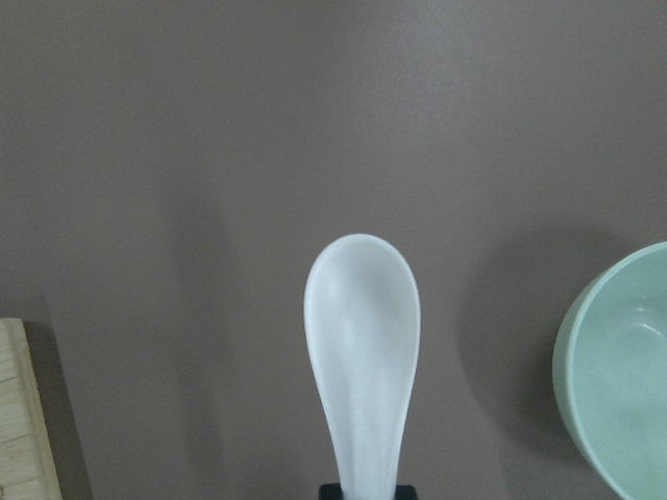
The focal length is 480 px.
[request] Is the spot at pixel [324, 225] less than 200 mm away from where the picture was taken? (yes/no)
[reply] No
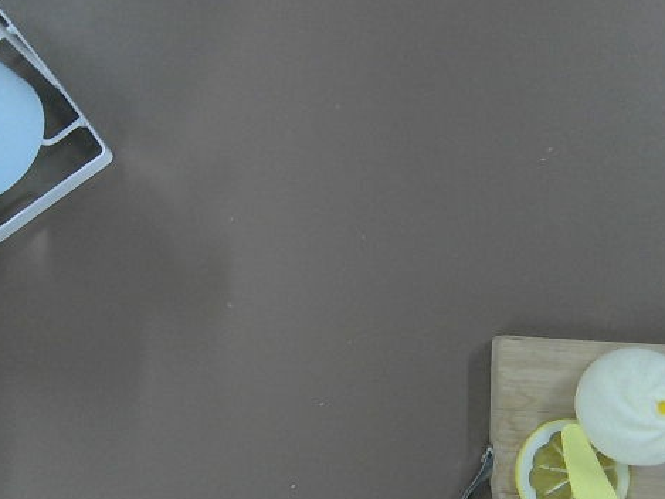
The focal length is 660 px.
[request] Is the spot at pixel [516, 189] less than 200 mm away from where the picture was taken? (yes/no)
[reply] No
